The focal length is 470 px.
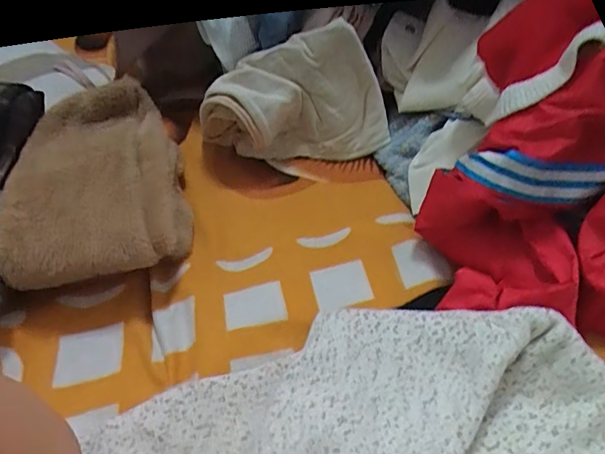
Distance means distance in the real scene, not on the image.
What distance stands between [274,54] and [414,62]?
7.92 inches

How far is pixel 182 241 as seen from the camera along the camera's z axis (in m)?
0.563

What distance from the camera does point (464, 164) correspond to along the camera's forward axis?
0.508 m

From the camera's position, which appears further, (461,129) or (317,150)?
(317,150)

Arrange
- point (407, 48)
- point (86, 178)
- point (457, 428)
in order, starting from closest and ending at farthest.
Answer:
point (457, 428)
point (86, 178)
point (407, 48)

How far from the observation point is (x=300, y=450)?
40.3cm

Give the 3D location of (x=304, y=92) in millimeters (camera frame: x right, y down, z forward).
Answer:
(3, -190, 663)

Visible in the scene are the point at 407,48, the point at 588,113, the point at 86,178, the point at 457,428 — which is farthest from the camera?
the point at 407,48

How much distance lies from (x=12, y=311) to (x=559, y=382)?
1.827 ft

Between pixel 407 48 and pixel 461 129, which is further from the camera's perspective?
pixel 407 48

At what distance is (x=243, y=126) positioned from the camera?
700 millimetres

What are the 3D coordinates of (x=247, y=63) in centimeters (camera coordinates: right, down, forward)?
(-7.4, -21.9, 63.0)

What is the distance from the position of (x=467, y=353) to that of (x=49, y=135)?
1.846 feet

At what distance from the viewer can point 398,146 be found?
66.1cm

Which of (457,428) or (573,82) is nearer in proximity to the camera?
(457,428)

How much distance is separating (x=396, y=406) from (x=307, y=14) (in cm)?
53.7

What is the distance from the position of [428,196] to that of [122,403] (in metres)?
0.406

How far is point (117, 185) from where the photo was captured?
20.17 inches

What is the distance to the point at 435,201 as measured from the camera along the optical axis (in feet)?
1.769

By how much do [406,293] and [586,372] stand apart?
0.191 meters

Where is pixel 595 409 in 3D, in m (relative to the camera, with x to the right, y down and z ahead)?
(0.272, 0.169, 0.436)

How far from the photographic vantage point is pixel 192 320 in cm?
51.3

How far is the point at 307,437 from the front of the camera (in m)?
0.408
